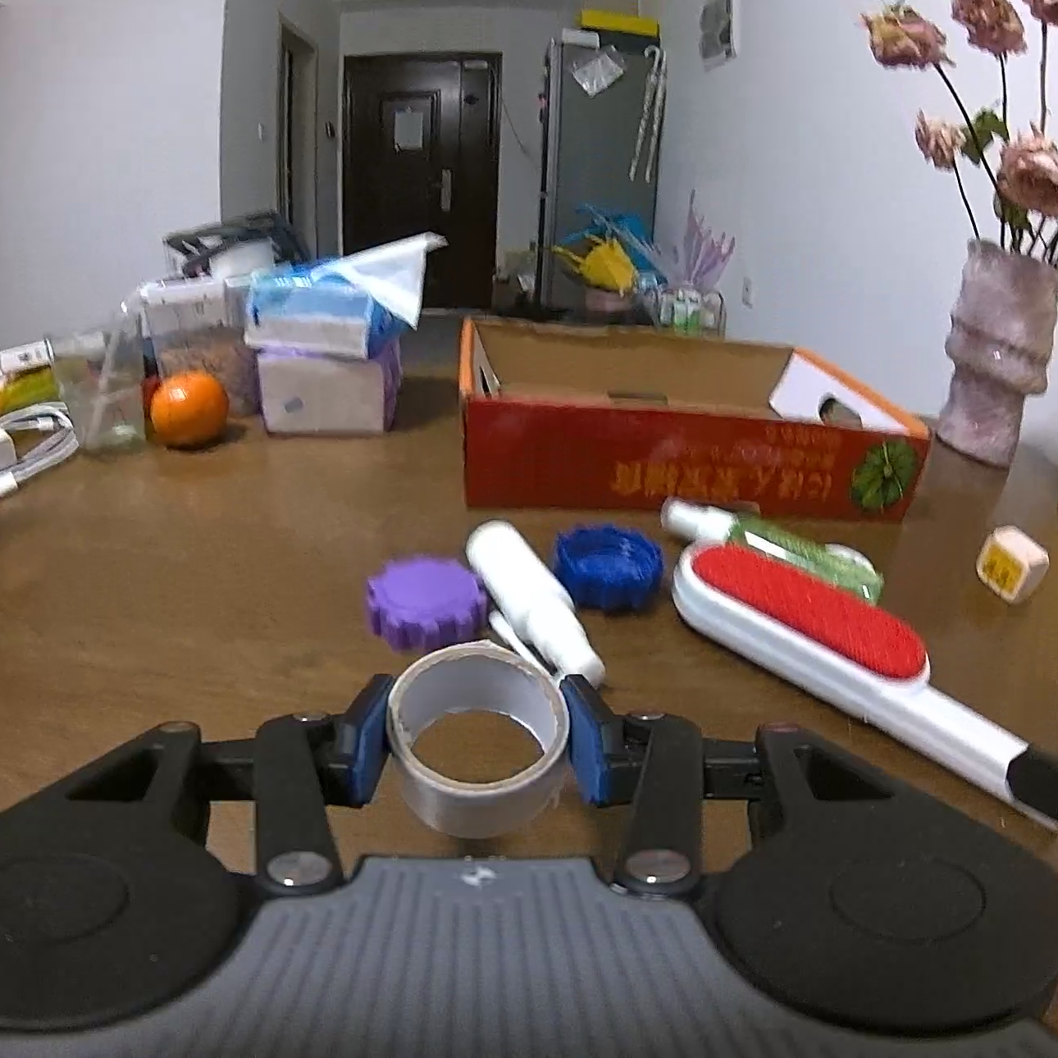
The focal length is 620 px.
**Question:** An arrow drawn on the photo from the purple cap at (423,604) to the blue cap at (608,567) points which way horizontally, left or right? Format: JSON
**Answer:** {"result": "right"}

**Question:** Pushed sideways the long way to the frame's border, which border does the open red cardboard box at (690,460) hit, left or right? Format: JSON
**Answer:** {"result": "left"}

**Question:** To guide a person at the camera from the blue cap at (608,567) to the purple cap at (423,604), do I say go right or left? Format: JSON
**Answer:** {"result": "left"}

